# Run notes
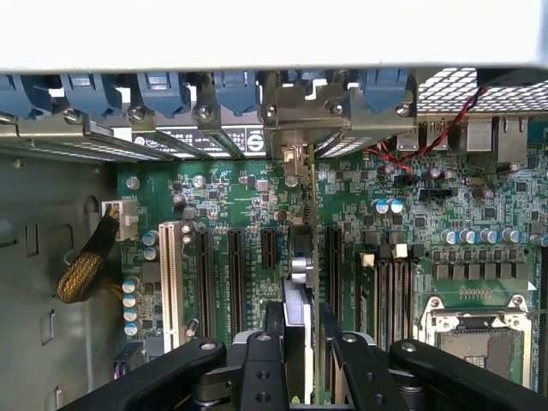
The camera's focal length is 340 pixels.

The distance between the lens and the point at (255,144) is 8.4 inches.
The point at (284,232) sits 8.5 inches from the camera.
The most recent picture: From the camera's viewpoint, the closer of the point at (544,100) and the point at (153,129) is the point at (153,129).
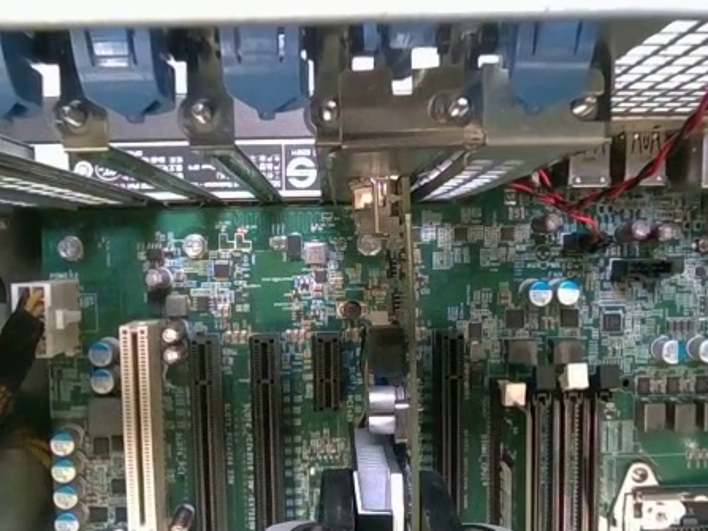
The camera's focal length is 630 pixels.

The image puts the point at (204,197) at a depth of 7.6 inches.
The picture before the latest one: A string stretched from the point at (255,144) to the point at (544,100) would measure 5.8 inches.
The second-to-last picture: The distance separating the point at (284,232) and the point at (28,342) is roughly 5.5 inches.
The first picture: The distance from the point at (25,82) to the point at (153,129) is 1.3 inches.
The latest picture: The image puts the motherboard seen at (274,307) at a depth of 8.2 inches.
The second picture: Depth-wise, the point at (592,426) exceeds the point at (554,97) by 4.7 inches.
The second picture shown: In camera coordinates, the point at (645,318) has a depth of 8.5 inches.
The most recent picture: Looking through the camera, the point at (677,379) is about 8.4 inches away.
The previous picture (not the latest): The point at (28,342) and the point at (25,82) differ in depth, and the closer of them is the point at (25,82).
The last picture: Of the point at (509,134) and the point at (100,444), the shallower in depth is the point at (509,134).
